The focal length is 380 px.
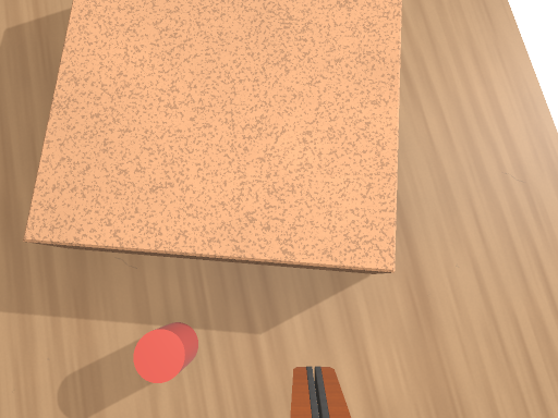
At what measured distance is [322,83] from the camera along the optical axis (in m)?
0.13

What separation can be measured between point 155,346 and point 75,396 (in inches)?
1.79

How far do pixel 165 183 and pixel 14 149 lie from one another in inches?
3.15

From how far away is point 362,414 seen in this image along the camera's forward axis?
0.455 ft

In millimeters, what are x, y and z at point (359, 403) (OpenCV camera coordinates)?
(29, 71, 139)

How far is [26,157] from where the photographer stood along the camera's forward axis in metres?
0.16

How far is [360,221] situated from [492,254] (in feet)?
0.21

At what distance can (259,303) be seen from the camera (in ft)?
0.48

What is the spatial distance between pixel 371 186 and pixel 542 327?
0.09m

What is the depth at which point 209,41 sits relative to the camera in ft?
0.44

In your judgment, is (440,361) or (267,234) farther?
(440,361)

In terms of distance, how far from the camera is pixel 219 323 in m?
0.14

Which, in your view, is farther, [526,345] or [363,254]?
[526,345]

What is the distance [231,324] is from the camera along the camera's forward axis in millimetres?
145

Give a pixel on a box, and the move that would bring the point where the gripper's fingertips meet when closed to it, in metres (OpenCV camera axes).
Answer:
(226, 133), offset (-0.028, -0.074, 0.015)

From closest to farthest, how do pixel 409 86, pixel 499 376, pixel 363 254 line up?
pixel 363 254 → pixel 499 376 → pixel 409 86

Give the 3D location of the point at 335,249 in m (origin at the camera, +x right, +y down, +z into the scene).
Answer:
(0.018, 0.013, 0.121)

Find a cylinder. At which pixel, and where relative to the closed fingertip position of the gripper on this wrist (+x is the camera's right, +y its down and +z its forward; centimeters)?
[165, 352], offset (-4.7, -0.3, 0.9)

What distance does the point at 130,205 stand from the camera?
0.12m
